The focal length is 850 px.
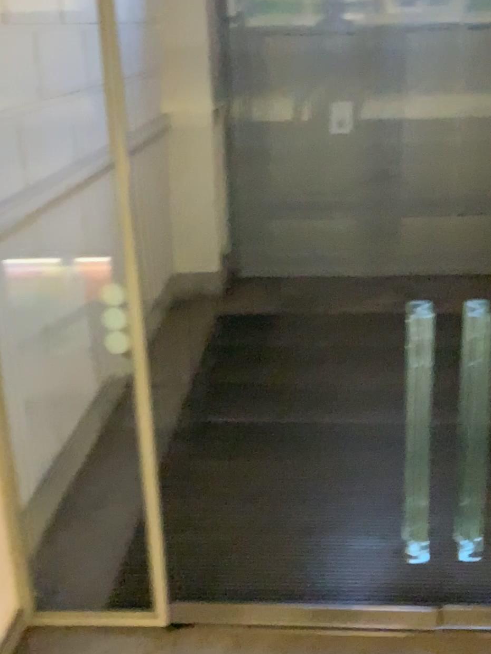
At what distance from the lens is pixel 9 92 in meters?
4.09

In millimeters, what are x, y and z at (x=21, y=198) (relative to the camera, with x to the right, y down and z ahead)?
(-1115, -641, 4294)

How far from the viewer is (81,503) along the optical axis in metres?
4.96

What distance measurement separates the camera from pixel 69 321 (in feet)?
16.3

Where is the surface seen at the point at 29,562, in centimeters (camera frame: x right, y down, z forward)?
(-109, 119, 436)

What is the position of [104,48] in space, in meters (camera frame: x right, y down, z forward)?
(-0.52, -1.03, 3.16)

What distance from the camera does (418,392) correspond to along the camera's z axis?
11.6 ft

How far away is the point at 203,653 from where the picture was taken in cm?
376

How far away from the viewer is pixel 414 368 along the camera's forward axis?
345 centimetres

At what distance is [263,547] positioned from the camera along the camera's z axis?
4.48 m

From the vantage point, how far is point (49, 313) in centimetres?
473

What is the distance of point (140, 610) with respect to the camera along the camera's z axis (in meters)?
3.99
